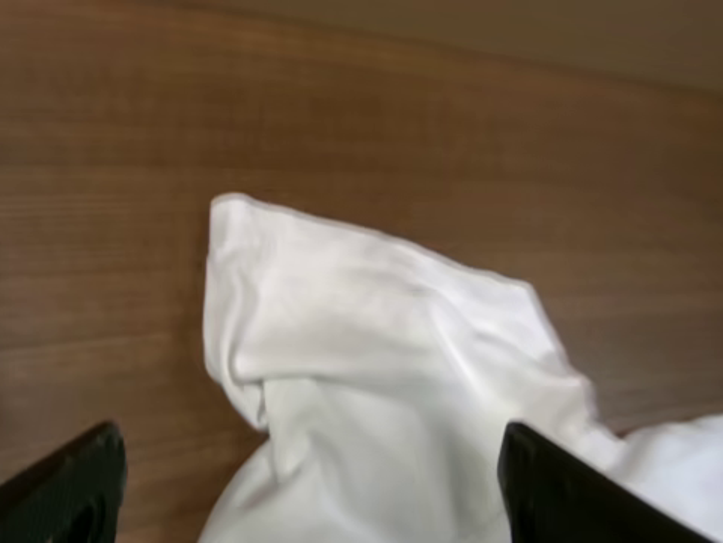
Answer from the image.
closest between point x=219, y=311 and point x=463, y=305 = point x=219, y=311
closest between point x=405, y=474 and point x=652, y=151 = point x=405, y=474
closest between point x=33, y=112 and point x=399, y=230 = point x=33, y=112
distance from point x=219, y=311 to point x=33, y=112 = 4.5 inches
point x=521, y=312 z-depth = 10.1 inches
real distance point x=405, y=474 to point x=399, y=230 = 4.4 inches
